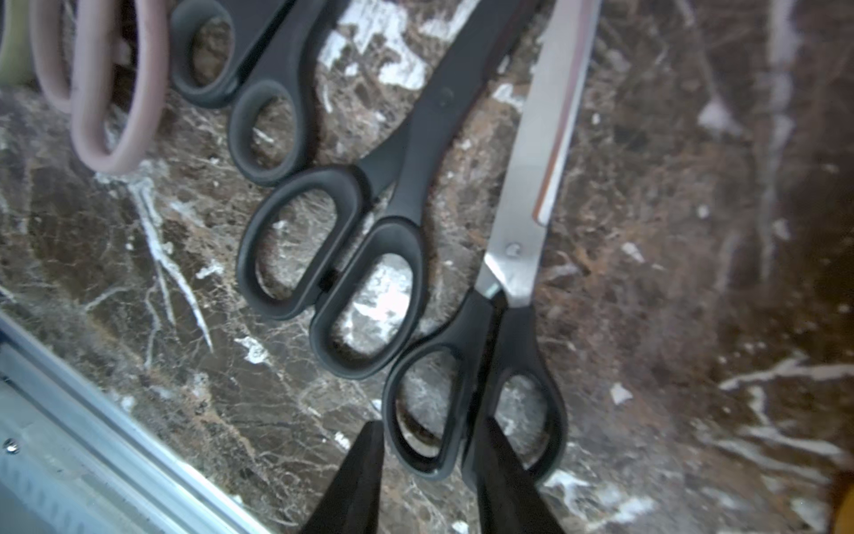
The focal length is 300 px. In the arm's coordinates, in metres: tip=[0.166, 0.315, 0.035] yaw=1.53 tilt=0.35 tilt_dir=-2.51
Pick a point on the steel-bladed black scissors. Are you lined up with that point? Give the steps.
Steel-bladed black scissors: at (522, 194)
Spot straight below the gripper: (440, 389)
Gap right in the image ~ 0.026 m
Gap up in the image ~ 0.071 m
Image right, in the arm's axes = (cos(yaw), sin(yaw)) = (cos(1.53), sin(1.53)) = (0.041, 0.999)
Image up, in the arm's axes = (-sin(yaw), cos(yaw)) = (-0.999, 0.041)
Move = gap right * image right + gap up * image up = 0.026 * (0.041, 0.999) + 0.071 * (-0.999, 0.041) = (-0.070, 0.029) m
New position = tip + move = (0.166, 0.315) + (-0.070, 0.029) = (0.096, 0.344) m
Length of the move = sqrt((-0.070)**2 + 0.029**2) = 0.076 m
Lined up (within 0.02 m)? 0.076 >= 0.02, so no
